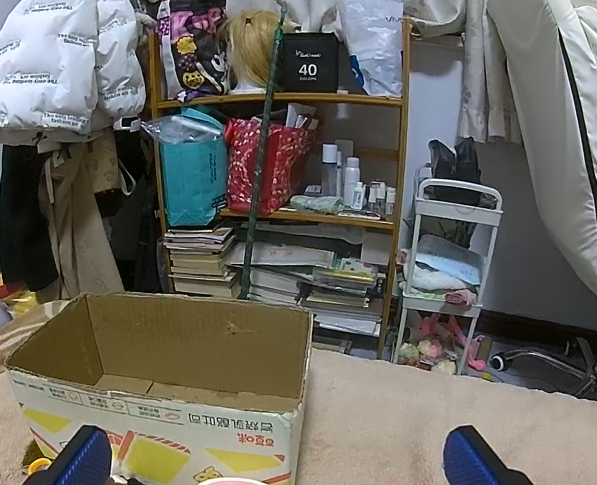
Need the farther of pixel <487, 64> and pixel <143, 330> from the camera. Answer: pixel <487, 64>
How far apart are pixel <143, 330> and pixel <68, 189> in real space, point to point? Answer in mm. Answer: 857
Say the depth of pixel <550, 382>. Answer in mm. Answer: 965
